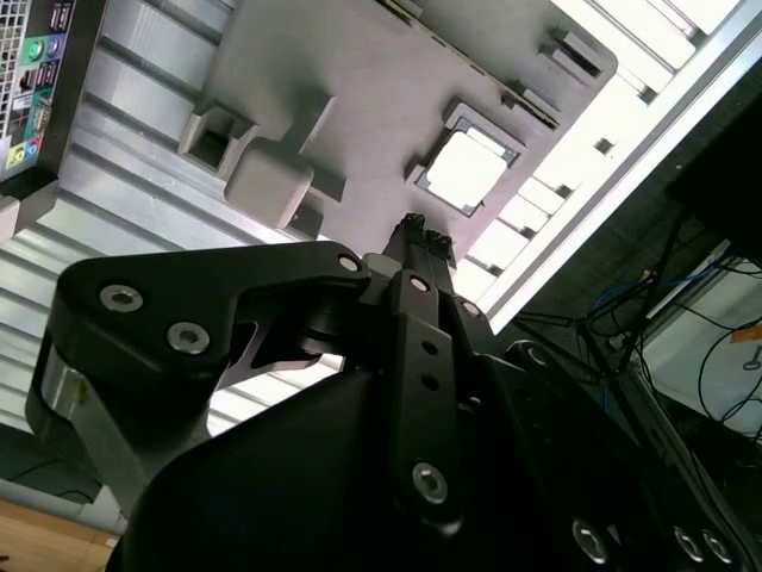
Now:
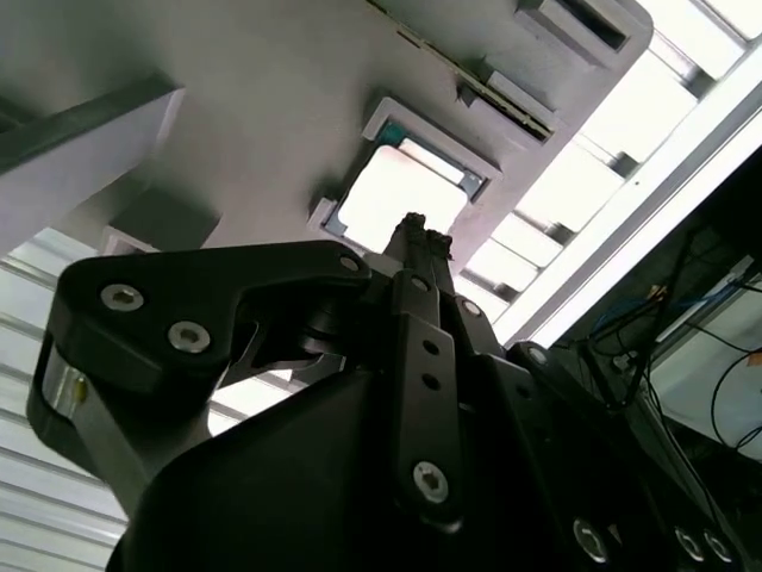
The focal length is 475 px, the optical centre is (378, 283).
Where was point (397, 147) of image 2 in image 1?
[465, 133]
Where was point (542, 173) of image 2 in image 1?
[552, 150]
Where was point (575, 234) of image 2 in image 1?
[572, 191]
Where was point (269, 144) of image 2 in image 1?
[384, 131]
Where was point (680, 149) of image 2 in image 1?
[638, 135]
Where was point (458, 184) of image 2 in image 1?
[501, 156]
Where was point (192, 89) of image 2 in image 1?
[341, 97]
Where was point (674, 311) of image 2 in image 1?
[662, 291]
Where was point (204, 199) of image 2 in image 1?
[337, 166]
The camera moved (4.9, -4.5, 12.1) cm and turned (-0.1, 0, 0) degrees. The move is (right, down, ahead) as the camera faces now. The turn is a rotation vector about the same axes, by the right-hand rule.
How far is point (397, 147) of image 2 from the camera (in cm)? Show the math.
Match in image 1: (465, 133)
Lens distortion: small
Without the rotation = (465, 133) rotated by (0.1, 0, 0) degrees = (465, 132)
Disparity in x = 465 - 397 = 68 px
Pixels from centre = 465 - 378 = 87 px
Depth = (focal length * move right - pixels from centre * move ahead) / disparity = (475 * 4.9 - 87 * 12.1) / 68 = (2327.5 - 1052.7) / 68 = 1274.8 / 68 = 18.7 cm
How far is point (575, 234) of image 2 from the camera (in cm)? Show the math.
Match in image 1: (572, 191)
Lens distortion: small
Without the rotation = (572, 191) rotated by (0.1, 0, 0) degrees = (572, 190)
Disparity in y = 190 - 234 = -44 px
Pixels from centre = 190 - 283 = -93 px
Depth = (focal length * move down - pixels from centre * move ahead) / disparity = (475 * (-4.5) - (-93) * 12.1) / (-44) = (-2137.5 - (-1125.3)) / (-44) = -1012.2 / (-44) = 23.0 cm
